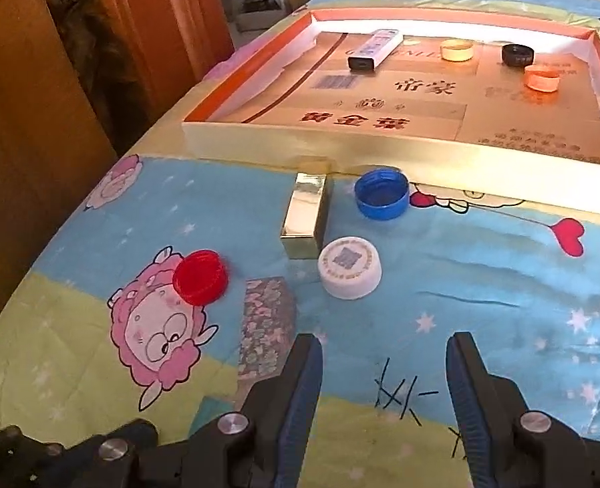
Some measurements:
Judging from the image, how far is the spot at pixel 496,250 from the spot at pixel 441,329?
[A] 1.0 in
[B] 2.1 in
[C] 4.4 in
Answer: B
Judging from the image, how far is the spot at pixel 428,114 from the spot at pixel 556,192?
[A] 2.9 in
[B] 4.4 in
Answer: B
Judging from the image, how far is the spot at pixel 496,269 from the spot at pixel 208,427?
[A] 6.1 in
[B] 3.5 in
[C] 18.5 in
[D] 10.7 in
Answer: A
